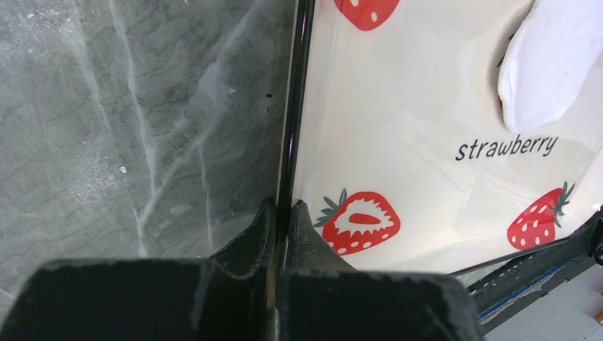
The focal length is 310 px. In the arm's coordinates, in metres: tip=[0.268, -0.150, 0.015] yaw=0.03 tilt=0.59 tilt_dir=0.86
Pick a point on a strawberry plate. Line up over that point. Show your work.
Strawberry plate: at (440, 193)
Going straight down, the gripper lands at: (283, 201)
Gap right in the picture ~ 0.110 m
Gap up in the picture ~ -0.019 m (measured in the arm's xy plane; from this camera angle, the point appears above the landing spot)
Picture right, in the arm's axes = (cos(yaw), sin(yaw)) = (cos(0.03), sin(0.03)) = (1.000, 0.030)
Picture up, in the arm's axes = (-sin(yaw), cos(yaw)) = (-0.030, 1.000)
Move = gap right * picture right + gap up * picture up = 0.110 * (1.000, 0.030) + (-0.019) * (-0.030, 1.000) = (0.111, -0.016) m
Goal = tip + move = (0.268, -0.150) + (0.111, -0.016) = (0.379, -0.166) m
Length of the move = sqrt(0.111**2 + (-0.016)**2) = 0.112 m
Lined up to begin with (within 0.02 m)? 0.112 >= 0.02, so no
